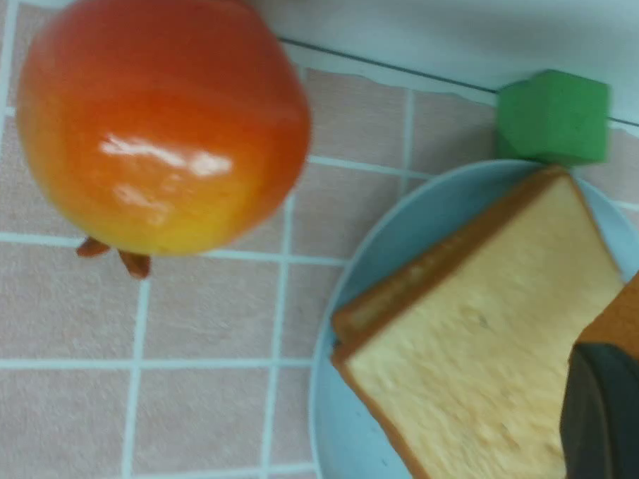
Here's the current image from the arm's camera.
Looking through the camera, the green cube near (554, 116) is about 26.3 centimeters away.
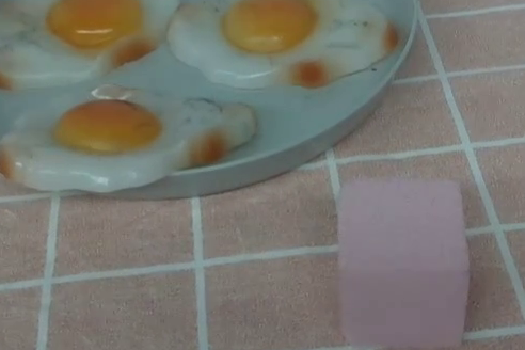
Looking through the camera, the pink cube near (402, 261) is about 25.0 centimeters away.
